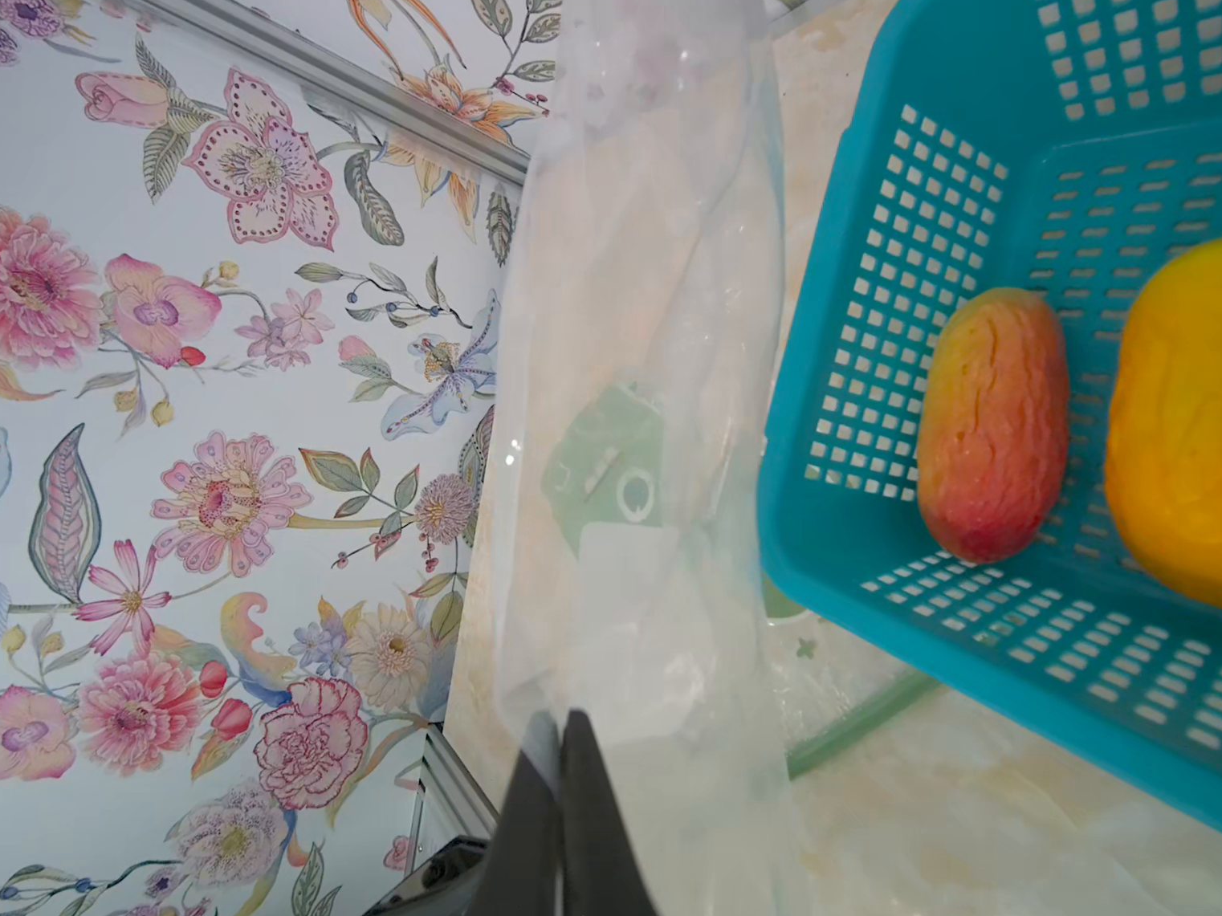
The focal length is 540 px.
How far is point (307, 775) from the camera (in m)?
0.677
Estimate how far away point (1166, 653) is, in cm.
19.1
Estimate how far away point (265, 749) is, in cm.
64.6
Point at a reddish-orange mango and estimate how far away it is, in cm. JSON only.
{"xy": [991, 430], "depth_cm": 22.6}
